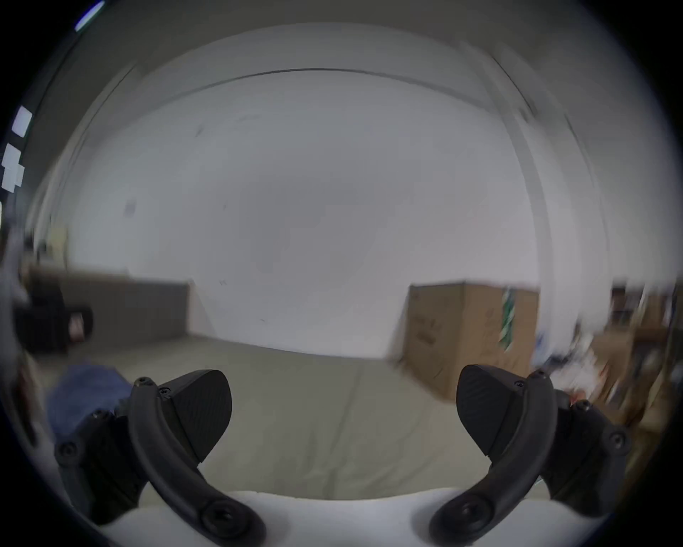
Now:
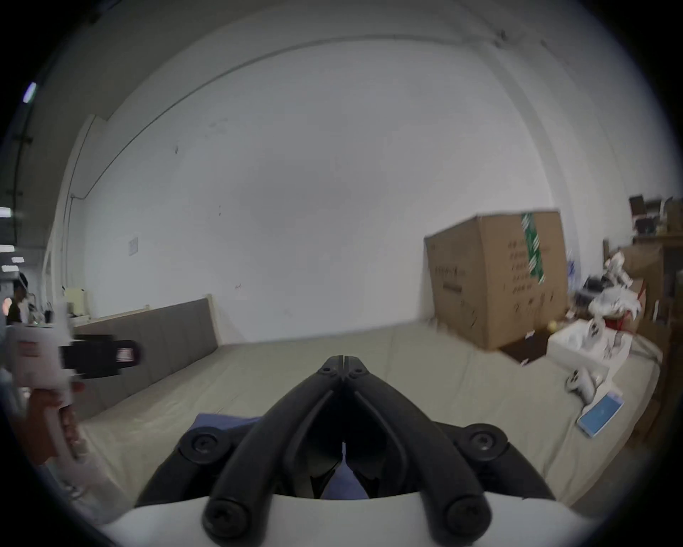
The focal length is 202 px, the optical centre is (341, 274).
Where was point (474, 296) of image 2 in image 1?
[444, 350]
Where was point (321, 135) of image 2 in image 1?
[344, 163]
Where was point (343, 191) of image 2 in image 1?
[348, 223]
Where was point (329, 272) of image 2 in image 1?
[314, 294]
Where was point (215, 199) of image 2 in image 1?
[225, 189]
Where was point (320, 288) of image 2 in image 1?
[301, 306]
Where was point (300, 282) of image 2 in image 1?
[284, 296]
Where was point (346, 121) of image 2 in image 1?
[370, 157]
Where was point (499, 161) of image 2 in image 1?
[496, 231]
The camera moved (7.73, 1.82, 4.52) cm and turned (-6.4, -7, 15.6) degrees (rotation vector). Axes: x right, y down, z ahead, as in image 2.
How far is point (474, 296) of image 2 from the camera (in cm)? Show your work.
Same point in image 1: (444, 350)
Lens distortion: too large to triangulate
Estimated depth: about 68.4 cm
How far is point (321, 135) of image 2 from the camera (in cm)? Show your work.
Same point in image 1: (344, 163)
Lens distortion: too large to triangulate
Estimated depth: about 120.3 cm
